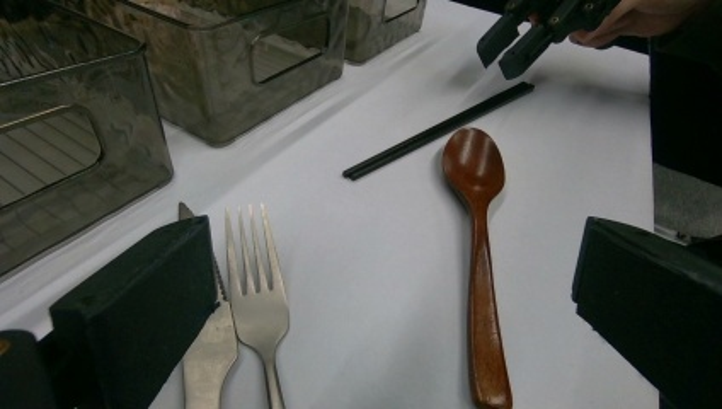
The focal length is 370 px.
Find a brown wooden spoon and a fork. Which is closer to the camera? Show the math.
Brown wooden spoon: at (472, 162), depth ≈ 23.5 cm
Fork: at (259, 304), depth ≈ 16.7 cm
Comparison: 16.7 < 23.5
Closer to the camera: fork
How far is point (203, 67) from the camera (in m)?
0.20
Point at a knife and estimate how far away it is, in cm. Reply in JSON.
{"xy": [212, 355], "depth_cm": 14.7}
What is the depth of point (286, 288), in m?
0.18
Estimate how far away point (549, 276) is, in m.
0.20
